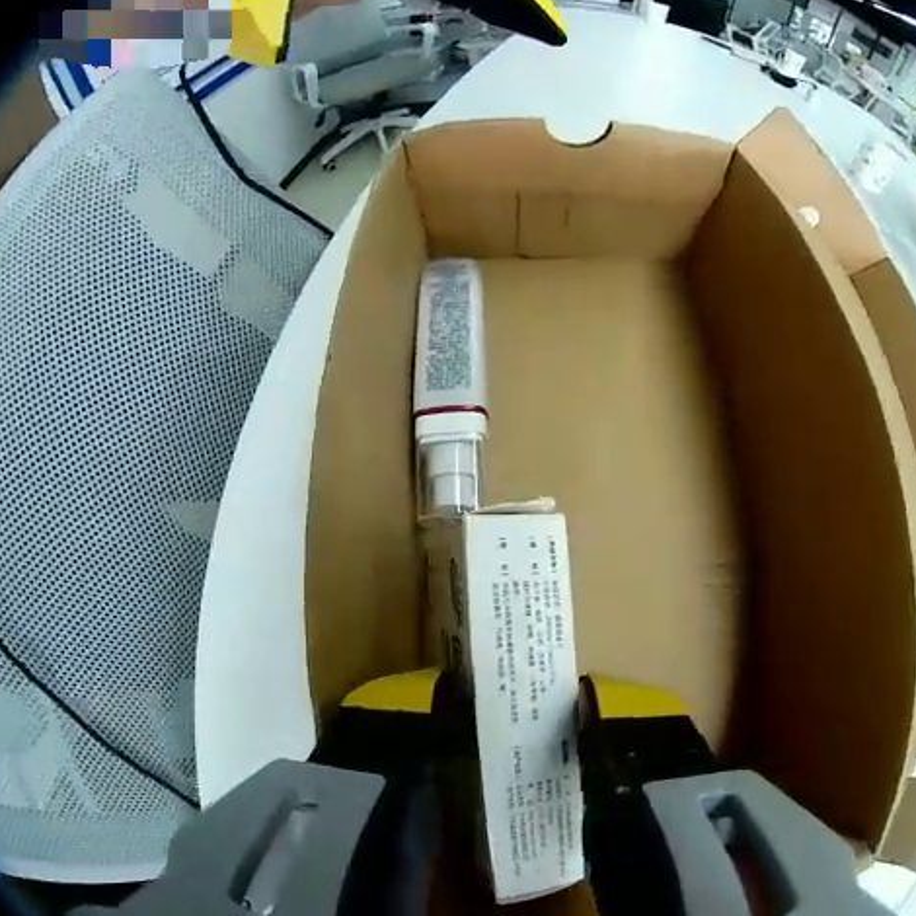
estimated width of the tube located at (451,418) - 3 cm
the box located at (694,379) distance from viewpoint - 18 cm
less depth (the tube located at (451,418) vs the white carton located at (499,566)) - the white carton
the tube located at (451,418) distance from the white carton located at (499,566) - 8 cm
